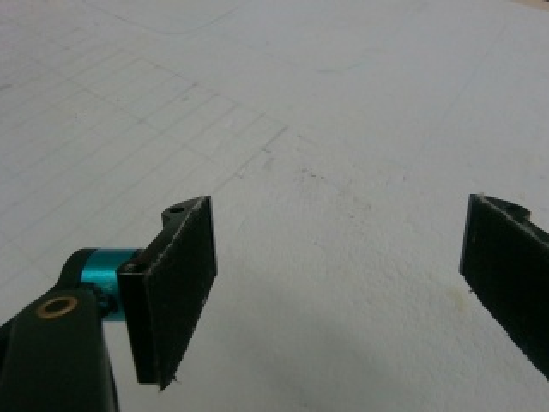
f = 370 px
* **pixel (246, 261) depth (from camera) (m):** 0.17
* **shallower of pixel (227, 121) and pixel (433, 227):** pixel (433, 227)
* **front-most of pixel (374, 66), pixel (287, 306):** pixel (287, 306)
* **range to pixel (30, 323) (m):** 0.06
